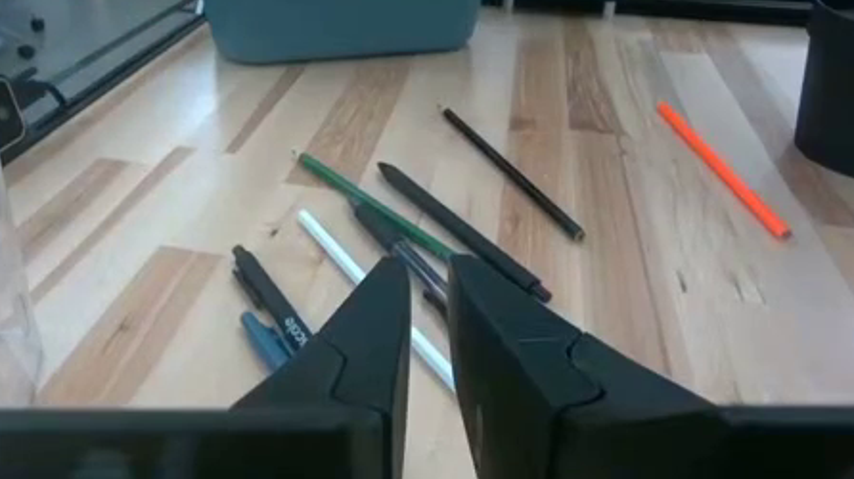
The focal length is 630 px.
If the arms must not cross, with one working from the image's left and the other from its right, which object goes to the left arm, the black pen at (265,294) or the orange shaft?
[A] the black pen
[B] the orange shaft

A

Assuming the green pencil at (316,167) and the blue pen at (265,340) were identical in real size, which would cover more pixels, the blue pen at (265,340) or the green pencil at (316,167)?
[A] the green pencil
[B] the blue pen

B

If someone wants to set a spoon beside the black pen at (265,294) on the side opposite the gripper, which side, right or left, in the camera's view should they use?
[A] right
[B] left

B

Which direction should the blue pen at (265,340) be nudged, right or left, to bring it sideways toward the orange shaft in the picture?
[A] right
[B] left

A

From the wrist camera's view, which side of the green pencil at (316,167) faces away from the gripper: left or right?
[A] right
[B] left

B

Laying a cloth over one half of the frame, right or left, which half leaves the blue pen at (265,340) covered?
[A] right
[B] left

B

